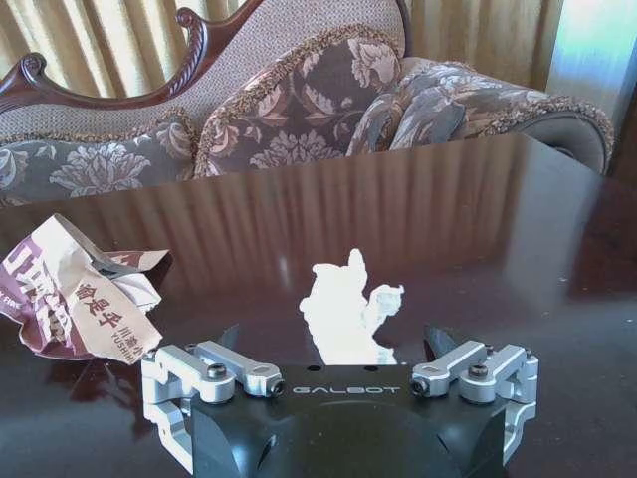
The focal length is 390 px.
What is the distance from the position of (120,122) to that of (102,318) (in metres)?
1.432

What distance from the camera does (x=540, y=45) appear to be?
207.5cm

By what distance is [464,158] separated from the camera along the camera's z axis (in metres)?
0.429

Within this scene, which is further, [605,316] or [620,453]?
[605,316]

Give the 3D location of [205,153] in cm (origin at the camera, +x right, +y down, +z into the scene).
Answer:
(-36.9, -29.6, 131.3)

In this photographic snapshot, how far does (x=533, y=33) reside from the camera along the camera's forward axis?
2.052m

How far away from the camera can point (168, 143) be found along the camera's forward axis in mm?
1326

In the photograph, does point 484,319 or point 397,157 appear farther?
point 397,157

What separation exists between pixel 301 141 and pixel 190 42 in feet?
1.911

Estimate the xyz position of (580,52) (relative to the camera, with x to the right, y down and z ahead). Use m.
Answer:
(1.089, -0.776, 1.584)

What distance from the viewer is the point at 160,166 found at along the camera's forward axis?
52.20 inches

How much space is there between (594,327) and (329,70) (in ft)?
3.907

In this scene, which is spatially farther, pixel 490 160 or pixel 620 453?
pixel 490 160

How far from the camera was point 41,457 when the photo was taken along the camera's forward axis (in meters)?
0.182

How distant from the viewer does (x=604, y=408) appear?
17.9 cm

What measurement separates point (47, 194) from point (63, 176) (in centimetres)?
7.7

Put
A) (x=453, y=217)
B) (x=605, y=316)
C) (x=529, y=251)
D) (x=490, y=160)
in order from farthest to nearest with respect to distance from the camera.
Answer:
(x=490, y=160)
(x=453, y=217)
(x=529, y=251)
(x=605, y=316)

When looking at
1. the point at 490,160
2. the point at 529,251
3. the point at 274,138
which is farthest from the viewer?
the point at 274,138

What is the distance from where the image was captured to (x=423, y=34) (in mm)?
2010

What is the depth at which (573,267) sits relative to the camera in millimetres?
262

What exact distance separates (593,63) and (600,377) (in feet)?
5.930

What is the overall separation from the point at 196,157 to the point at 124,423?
1.274 meters

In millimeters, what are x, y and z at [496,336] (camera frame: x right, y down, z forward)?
(104, 54, 221)
